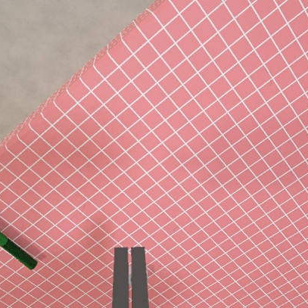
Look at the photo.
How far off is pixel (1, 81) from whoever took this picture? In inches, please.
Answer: About 40.5 inches from the camera.
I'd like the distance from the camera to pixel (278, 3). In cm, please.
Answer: Roughly 14.4 centimetres.
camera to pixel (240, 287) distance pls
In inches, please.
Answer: Roughly 8.8 inches.
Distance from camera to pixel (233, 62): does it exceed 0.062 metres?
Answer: yep
